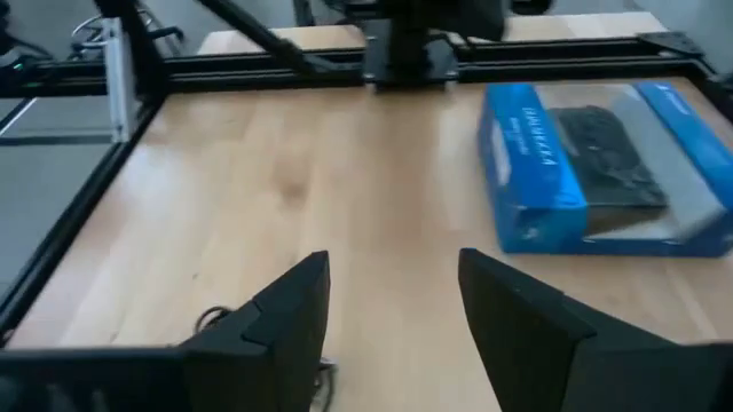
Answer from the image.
Okay, the spot at pixel x=152, y=311 versus the spot at pixel x=196, y=84: which one's closer to the camera?
a: the spot at pixel x=152, y=311
b: the spot at pixel x=196, y=84
a
When you look at this photo, can you tell me which of the two, the spot at pixel x=359, y=135 or the spot at pixel x=583, y=169, is positioned farther away from the camera that took it?
a: the spot at pixel x=359, y=135
b: the spot at pixel x=583, y=169
a
Depth to the spot at pixel x=191, y=145, please.
a: 82cm
b: 46cm
c: 25cm
d: 146cm
b
From where this photo was taken, how far away is the spot at pixel x=432, y=224?
a: 162cm
b: 76cm
c: 35cm
d: 345cm
c
The spot at pixel x=152, y=311 to the spot at pixel x=196, y=84, how far?
a: 18cm
b: 35cm
b
Now find how far the spot at pixel x=191, y=145 is from the spot at pixel x=583, y=169.
a: 15cm
b: 43cm
c: 9cm
d: 25cm
b
Could you estimate how far the spot at pixel x=31, y=260 is from the camera?
a: 66cm
b: 223cm
c: 36cm
d: 121cm
c
